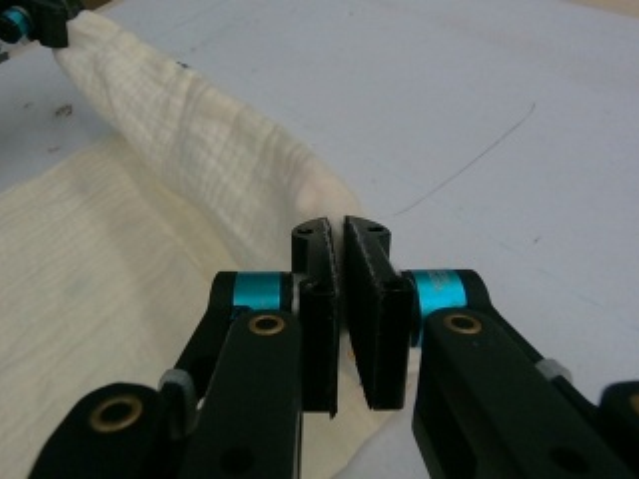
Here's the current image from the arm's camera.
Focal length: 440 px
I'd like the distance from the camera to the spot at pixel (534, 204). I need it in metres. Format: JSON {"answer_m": 0.216}
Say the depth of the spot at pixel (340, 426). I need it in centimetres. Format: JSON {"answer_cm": 16.8}
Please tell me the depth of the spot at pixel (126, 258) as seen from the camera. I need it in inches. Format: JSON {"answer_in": 9.5}
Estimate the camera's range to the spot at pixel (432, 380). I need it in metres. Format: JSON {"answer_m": 0.071}
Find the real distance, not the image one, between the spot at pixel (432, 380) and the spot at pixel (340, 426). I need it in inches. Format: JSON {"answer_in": 4.3}
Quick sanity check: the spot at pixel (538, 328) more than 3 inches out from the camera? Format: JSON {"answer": true}
